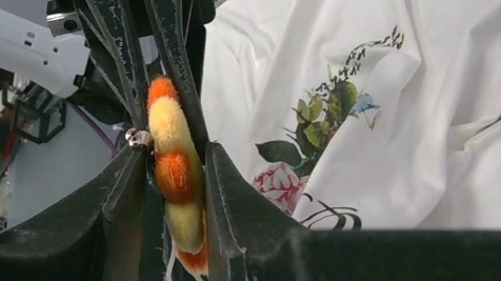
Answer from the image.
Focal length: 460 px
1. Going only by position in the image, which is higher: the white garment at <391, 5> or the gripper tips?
the white garment at <391, 5>
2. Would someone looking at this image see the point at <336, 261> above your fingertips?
no
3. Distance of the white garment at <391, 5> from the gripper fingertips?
about 13.8 inches
